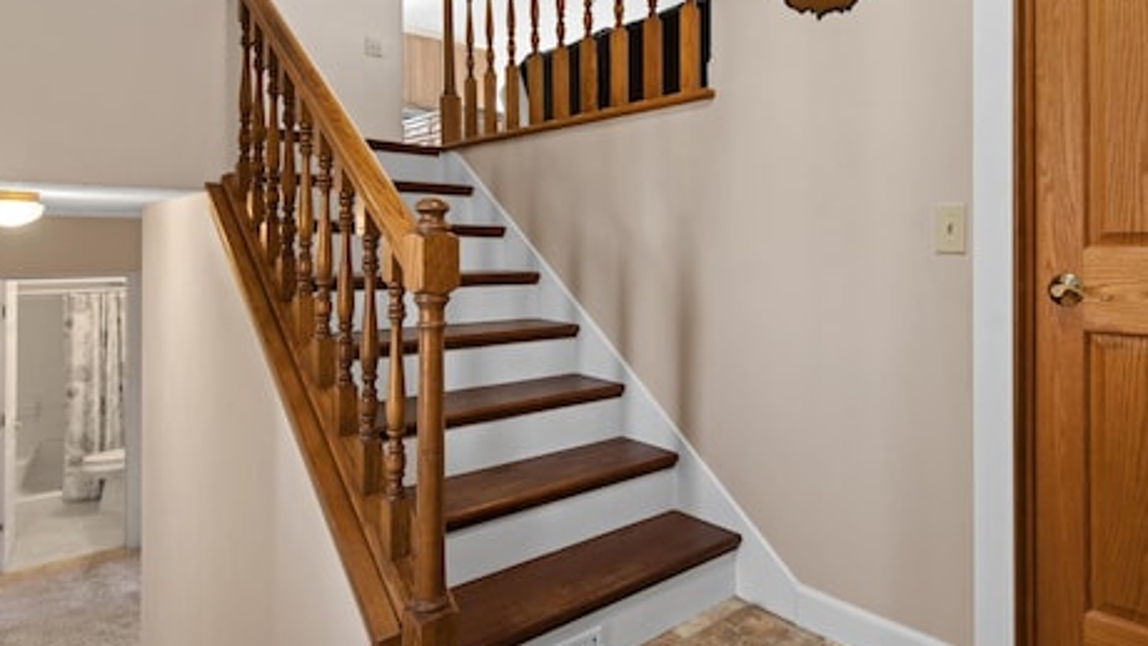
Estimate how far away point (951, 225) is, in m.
1.71
